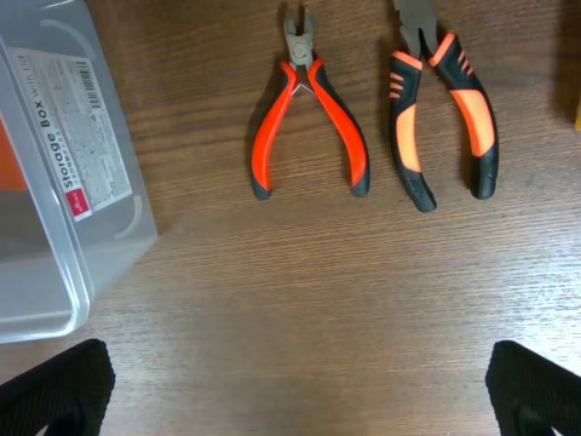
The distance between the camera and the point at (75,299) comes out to 18.5 centimetres.
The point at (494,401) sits 9.2 centimetres from the camera.
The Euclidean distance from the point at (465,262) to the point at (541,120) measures 9.4 centimetres.
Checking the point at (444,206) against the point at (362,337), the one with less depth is the point at (444,206).
